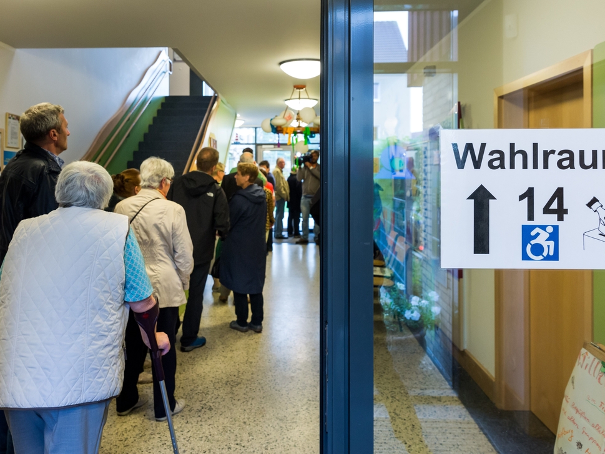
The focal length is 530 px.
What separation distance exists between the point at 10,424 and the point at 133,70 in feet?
24.6

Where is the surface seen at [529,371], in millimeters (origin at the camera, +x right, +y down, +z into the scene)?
(518, 330, 1221)

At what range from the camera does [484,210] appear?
3.85ft

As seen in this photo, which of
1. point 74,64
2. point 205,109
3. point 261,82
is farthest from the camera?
point 205,109

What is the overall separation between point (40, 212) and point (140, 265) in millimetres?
781

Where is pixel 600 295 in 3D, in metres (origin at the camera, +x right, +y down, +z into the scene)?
(0.66, 0.15, 1.19)

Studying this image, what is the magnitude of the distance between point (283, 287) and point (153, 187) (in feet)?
12.4

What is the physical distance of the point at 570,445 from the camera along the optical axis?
1199mm

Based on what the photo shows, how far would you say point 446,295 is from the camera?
125 cm

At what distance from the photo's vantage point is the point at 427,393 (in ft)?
4.18

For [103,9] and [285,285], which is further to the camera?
[285,285]

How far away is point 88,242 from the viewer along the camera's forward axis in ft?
5.83

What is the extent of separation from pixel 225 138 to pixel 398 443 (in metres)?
9.85

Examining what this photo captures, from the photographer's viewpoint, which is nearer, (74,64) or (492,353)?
(492,353)

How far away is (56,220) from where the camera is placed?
5.93 feet

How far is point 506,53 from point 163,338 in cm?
171

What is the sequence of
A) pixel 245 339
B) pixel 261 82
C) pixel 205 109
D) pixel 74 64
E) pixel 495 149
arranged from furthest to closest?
pixel 205 109, pixel 261 82, pixel 74 64, pixel 245 339, pixel 495 149

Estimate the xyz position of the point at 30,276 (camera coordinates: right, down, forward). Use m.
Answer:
(-0.90, 0.16, 1.72)

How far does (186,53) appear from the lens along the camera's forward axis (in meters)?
5.48

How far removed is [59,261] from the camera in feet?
5.68

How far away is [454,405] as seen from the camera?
49.9 inches

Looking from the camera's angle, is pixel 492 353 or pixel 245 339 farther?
pixel 245 339

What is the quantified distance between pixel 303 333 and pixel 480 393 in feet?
11.6
